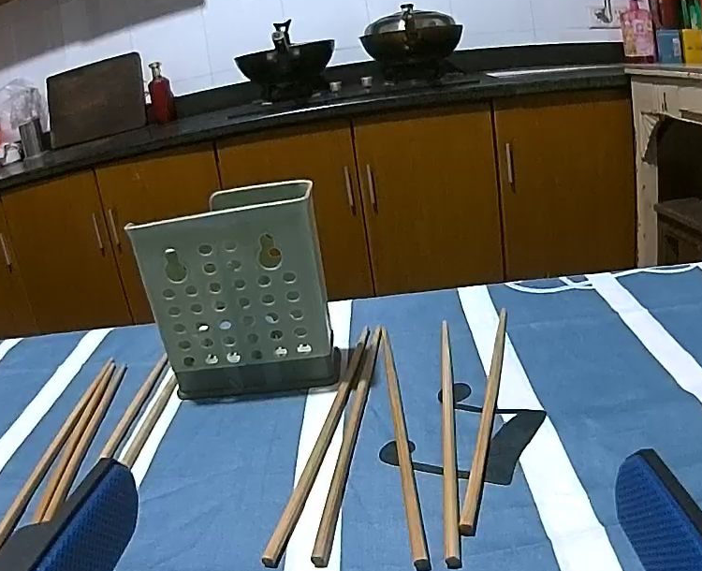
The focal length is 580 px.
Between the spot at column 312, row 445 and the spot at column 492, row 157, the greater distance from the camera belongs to the spot at column 492, row 157.
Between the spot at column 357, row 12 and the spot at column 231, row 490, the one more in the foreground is the spot at column 231, row 490.
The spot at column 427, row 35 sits one hundred fifty-seven centimetres from the camera.
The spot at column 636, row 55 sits one hundred eighty centimetres from the camera.
